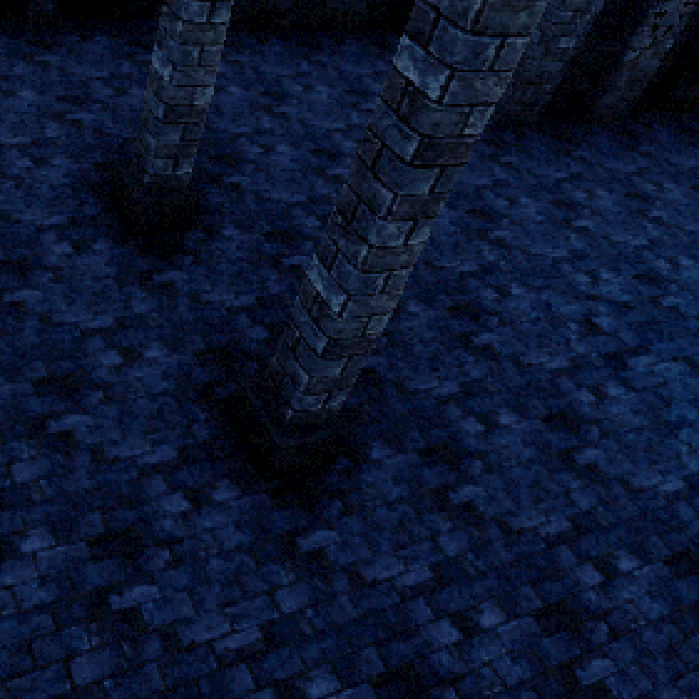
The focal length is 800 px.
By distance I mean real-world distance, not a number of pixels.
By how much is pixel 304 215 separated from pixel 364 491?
3.73 m

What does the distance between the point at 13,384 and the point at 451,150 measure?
154 inches

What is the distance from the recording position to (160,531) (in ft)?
19.1

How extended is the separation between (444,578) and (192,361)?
8.74 ft

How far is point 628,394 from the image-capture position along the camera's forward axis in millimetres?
8928

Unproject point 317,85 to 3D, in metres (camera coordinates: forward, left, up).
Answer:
(11.78, 0.51, 3.99)

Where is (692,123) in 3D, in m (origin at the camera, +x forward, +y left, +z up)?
(15.21, -5.86, 4.09)

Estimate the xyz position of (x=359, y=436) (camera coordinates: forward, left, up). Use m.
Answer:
(7.19, -0.03, -0.72)

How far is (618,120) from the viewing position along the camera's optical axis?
46.3 feet

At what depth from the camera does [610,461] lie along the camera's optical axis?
8.11m

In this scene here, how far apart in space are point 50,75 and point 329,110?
398 centimetres

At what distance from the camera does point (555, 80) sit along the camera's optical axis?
12.4m

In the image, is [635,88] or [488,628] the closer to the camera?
[488,628]

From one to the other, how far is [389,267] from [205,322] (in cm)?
275

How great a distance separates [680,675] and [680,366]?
3.83 metres

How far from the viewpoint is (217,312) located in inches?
300

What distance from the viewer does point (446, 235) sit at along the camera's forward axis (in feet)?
32.7

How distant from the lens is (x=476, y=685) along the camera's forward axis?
19.7ft

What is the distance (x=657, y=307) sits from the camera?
1034cm

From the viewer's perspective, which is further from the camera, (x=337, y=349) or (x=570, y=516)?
(x=570, y=516)

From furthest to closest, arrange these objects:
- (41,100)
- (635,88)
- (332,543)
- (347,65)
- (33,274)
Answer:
1. (635,88)
2. (347,65)
3. (41,100)
4. (33,274)
5. (332,543)

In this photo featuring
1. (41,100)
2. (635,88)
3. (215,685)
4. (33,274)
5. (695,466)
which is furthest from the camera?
(635,88)

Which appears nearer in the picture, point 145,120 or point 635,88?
point 145,120
